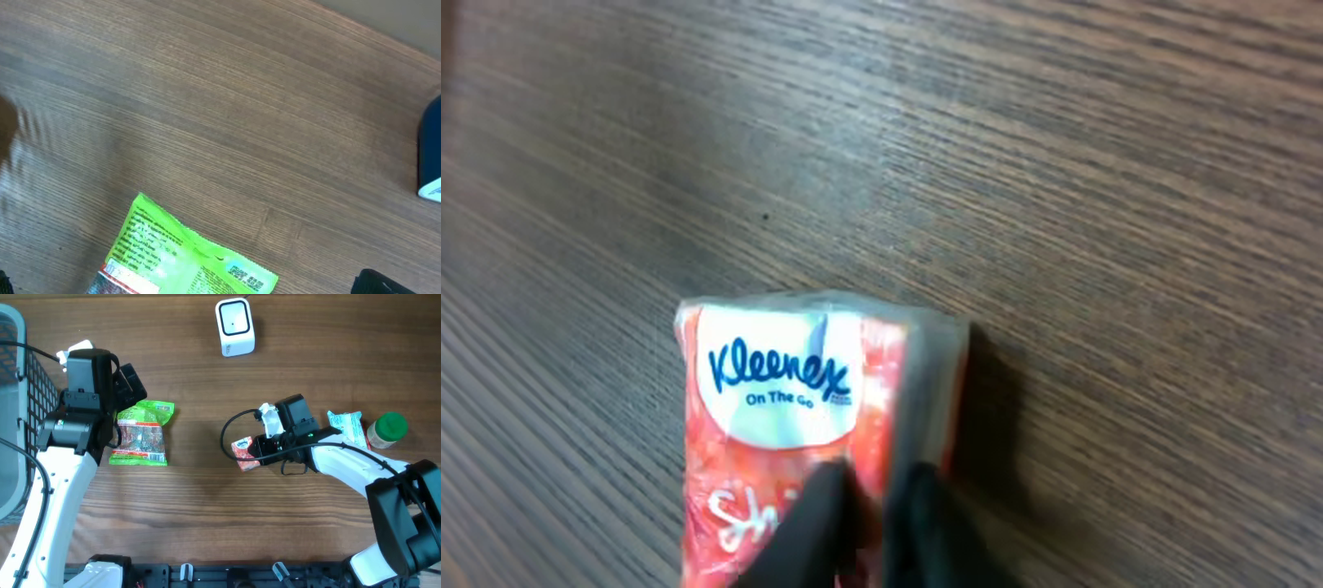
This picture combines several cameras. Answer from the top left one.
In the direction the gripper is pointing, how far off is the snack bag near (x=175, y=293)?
12.8cm forward.
